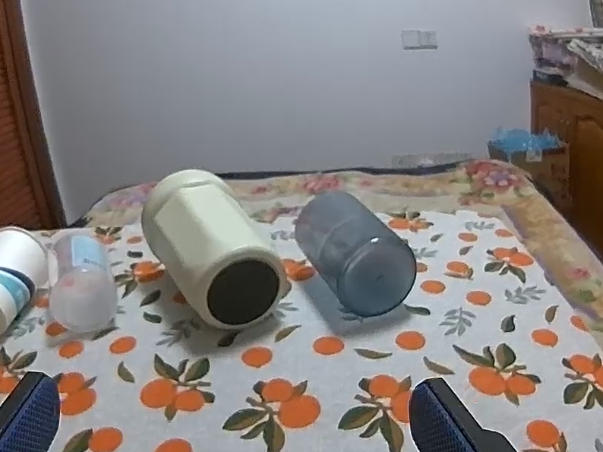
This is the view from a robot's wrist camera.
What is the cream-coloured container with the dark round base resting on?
the patterned cloth
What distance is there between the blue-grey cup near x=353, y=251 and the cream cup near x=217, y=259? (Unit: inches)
3.6 inches
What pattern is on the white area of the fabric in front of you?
It has a print of orange fruits with green leaves.
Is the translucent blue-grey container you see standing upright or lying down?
It is lying on its side.
